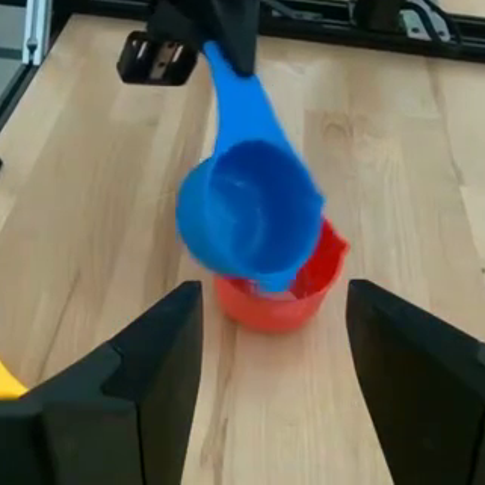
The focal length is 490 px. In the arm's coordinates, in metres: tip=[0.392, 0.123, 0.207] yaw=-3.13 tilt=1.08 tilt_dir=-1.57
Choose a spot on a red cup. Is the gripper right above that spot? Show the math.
Red cup: pixel (272, 313)
Where the gripper would land: below the image
Error right in the image ≈ 0.021 m
Error up in the image ≈ 0.098 m
Image right, in the arm's axes = (cos(yaw), sin(yaw)) = (cos(-3.13), sin(-3.13)) = (-1.000, -0.012)
Image up, in the arm's axes = (-sin(yaw), cos(yaw)) = (0.012, -1.000)
Move = error right · image right + error up · image up = 0.021 · (-1.000, -0.012) + 0.098 · (0.012, -1.000) = (-0.020, -0.098) m
Goal = tip + move = (0.392, 0.123) + (-0.020, -0.098) = (0.372, 0.025) m
Length of the move = √((-0.020)² + (-0.098)²) = 0.100 m
Lined up (within 0.02 m)? 0.100 ≥ 0.02, so no
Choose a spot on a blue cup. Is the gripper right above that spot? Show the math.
Blue cup: pixel (248, 198)
Where the gripper would land: below the image
Error right in the image ≈ 0.004 m
Error up in the image ≈ 0.133 m
Image right, in the arm's axes = (cos(yaw), sin(yaw)) = (cos(-3.13), sin(-3.13)) = (-1.000, -0.012)
Image up, in the arm's axes = (-sin(yaw), cos(yaw)) = (0.012, -1.000)
Move = error right · image right + error up · image up = 0.004 · (-1.000, -0.012) + 0.133 · (0.012, -1.000) = (-0.002, -0.133) m
Goal = tip + move = (0.392, 0.123) + (-0.002, -0.133) = (0.390, -0.010) m
Length of the move = √((-0.002)² + (-0.133)²) = 0.133 m
Lined up (within 0.02 m)? 0.133 ≥ 0.02, so no
